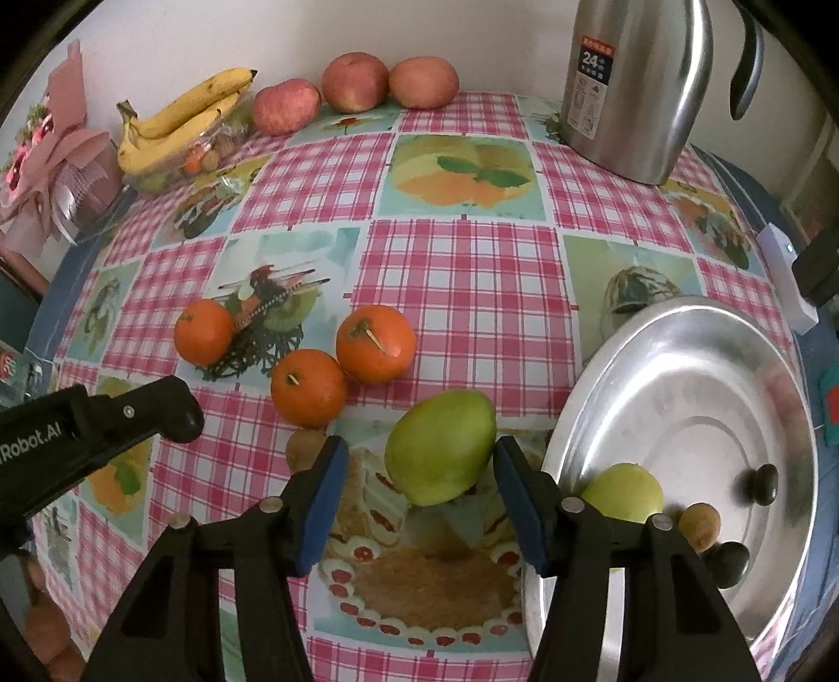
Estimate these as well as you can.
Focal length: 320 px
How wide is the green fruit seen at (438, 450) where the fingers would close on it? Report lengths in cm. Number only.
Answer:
4.9
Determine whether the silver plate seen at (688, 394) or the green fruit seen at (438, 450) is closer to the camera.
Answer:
green fruit
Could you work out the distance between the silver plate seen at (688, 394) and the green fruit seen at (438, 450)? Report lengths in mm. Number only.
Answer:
152
